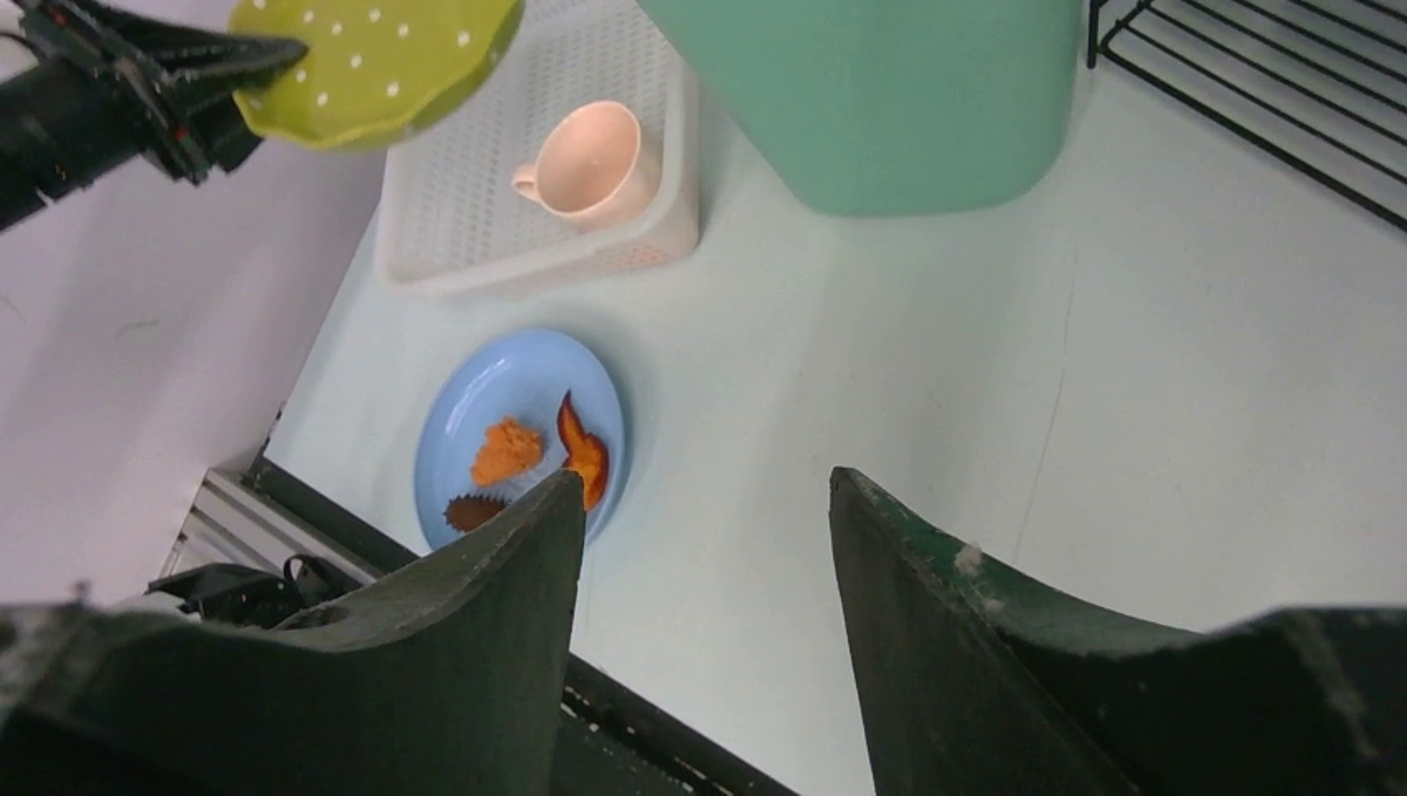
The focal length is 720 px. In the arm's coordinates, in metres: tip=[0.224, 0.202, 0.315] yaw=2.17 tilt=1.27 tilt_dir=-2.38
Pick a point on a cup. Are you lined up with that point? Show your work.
Cup: pixel (588, 178)
Going straight down, the gripper lands at: (956, 590)
Offset right in the picture ≈ -0.210 m
Offset up in the picture ≈ 0.294 m
Picture right, in the arm's axes = (cos(yaw), sin(yaw)) = (cos(2.17), sin(2.17)) = (-0.564, 0.826)
Picture up, in the arm's axes = (-sin(yaw), cos(yaw)) = (-0.826, -0.564)
Move = offset right × picture right + offset up × picture up = -0.210 × (-0.564, 0.826) + 0.294 × (-0.826, -0.564) = (-0.124, -0.339) m
Goal = tip + move = (0.224, 0.202) + (-0.124, -0.339) = (0.100, -0.137) m
Distance to move = √((-0.124)² + (-0.339)²) = 0.361 m
Lined up (within 0.02 m)? 0.361 ≥ 0.02, so no
